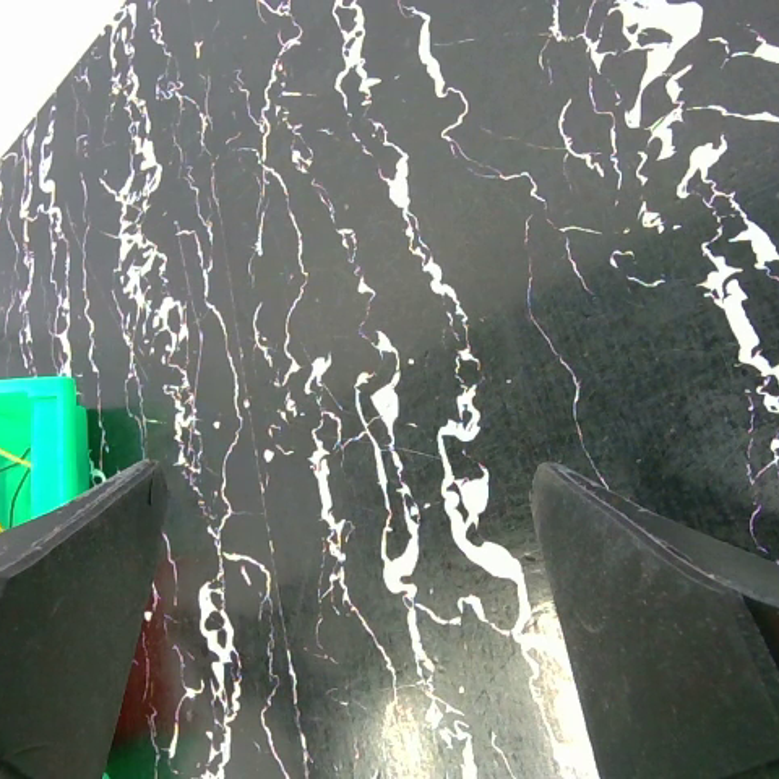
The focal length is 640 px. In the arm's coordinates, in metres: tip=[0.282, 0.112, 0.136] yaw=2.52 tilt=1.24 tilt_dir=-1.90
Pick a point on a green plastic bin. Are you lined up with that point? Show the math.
Green plastic bin: pixel (33, 417)
Spot straight below the gripper: (560, 509)
Error right in the picture ≈ -0.334 m
Error up in the picture ≈ 0.077 m
Picture right, in the arm's axes = (cos(yaw), sin(yaw)) = (cos(2.52), sin(2.52)) = (-0.813, 0.582)
Picture up, in the arm's axes = (-sin(yaw), cos(yaw)) = (-0.582, -0.813)
Move = error right · picture right + error up · picture up = -0.334 · (-0.813, 0.582) + 0.077 · (-0.582, -0.813) = (0.227, -0.257) m
New position = tip + move = (0.282, 0.112) + (0.227, -0.257) = (0.509, -0.145) m
Distance to move = √(0.227² + (-0.257)²) = 0.343 m
Lined up (within 0.02 m)? 0.343 ≥ 0.02, so no
